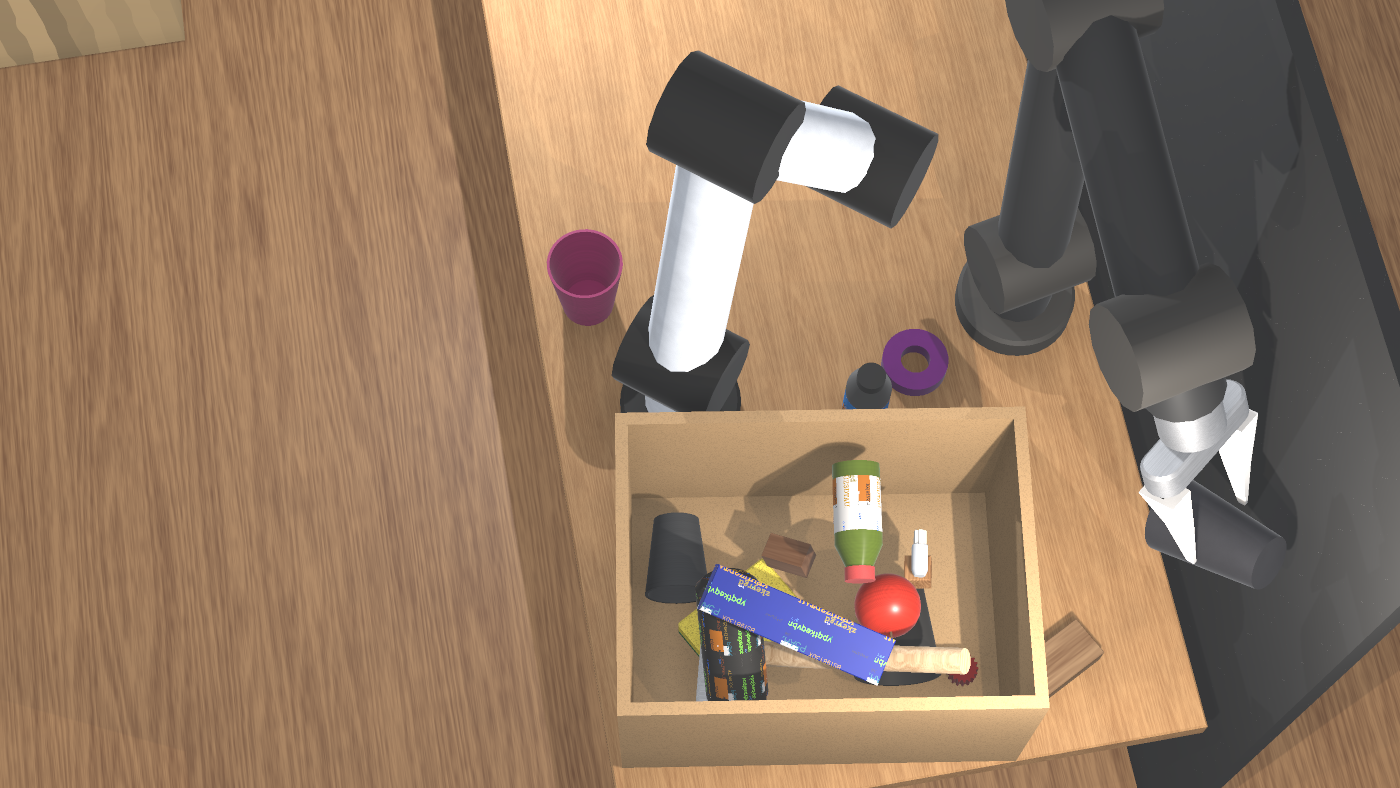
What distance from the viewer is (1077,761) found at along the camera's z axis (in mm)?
2926

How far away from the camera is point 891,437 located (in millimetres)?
2220

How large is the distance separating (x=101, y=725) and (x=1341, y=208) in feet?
5.86

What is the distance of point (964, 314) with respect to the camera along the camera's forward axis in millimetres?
2426

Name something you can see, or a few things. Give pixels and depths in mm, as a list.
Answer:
- block (788,555): 2286 mm
- box (796,624): 2111 mm

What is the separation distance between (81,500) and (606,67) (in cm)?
101.6

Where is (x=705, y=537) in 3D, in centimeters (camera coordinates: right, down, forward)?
(0.6, 15.1, 235.8)

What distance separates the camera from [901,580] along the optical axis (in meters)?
2.20

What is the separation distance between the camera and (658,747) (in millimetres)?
2187

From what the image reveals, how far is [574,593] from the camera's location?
300.4 centimetres

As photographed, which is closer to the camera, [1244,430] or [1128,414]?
[1244,430]

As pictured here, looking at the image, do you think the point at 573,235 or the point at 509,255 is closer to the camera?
the point at 573,235

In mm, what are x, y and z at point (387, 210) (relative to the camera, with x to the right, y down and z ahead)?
(-448, -263, 3214)

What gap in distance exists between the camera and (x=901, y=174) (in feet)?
6.76

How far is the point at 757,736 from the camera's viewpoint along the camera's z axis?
7.063 feet

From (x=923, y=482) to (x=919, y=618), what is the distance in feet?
0.54

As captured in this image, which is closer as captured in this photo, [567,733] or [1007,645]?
[1007,645]

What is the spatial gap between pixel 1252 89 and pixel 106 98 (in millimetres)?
1849
